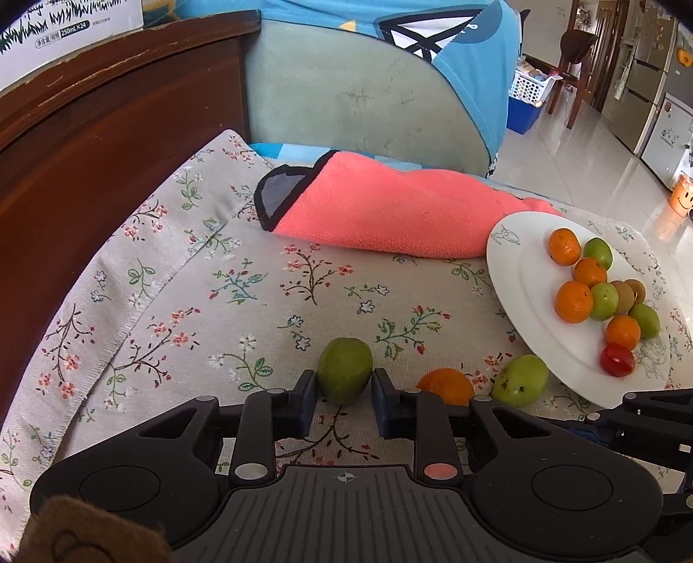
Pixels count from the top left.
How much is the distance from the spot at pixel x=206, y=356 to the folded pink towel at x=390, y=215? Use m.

About 0.164 m.

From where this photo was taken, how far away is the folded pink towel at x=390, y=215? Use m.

About 0.239 m.

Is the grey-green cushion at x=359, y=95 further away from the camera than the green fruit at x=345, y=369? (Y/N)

Y.

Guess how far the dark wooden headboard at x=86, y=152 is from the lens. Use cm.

About 15.2 cm.

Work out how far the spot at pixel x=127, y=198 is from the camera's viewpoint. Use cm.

About 20.8 cm.

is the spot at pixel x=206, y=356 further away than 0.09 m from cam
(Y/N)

Y.

